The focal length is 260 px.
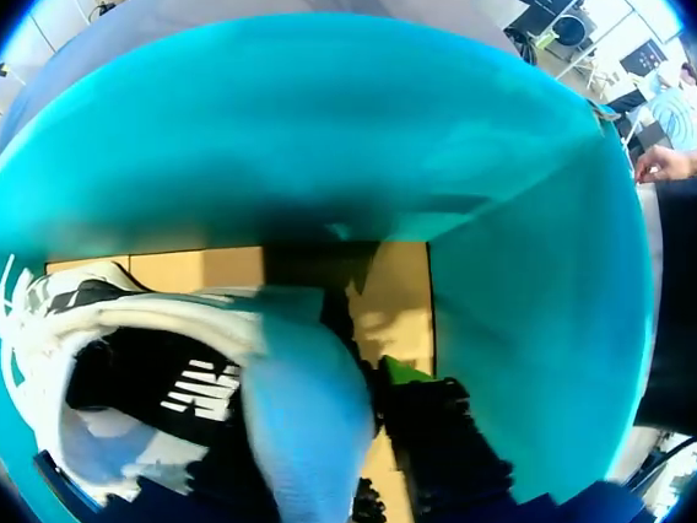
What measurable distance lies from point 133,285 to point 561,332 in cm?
23.5

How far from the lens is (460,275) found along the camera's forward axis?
129 millimetres

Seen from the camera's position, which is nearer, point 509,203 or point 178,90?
point 178,90

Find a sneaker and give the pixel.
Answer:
(308, 418)

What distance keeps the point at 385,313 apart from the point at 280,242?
0.077 metres

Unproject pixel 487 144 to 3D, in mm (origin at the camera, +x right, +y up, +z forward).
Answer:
(35, 30, 54)

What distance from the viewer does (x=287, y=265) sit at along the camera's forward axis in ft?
0.503

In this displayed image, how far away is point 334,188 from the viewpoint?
0.080 m

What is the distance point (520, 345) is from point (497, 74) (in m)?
0.094

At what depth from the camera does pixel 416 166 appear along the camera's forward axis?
2.64 inches

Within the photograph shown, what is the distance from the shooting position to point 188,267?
14.4 cm

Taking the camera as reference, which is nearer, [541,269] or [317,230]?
[541,269]

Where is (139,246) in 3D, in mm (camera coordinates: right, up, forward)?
(-128, 9, 121)

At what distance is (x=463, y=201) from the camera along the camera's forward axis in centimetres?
9.5

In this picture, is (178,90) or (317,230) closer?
(178,90)

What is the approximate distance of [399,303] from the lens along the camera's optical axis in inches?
6.28

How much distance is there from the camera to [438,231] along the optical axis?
5.52 inches
